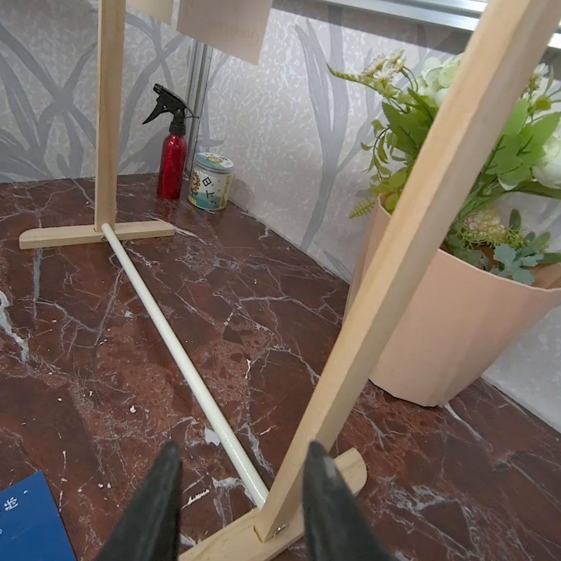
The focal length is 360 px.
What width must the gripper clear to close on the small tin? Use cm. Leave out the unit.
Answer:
7.8
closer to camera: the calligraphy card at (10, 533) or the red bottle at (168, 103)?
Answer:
calligraphy card
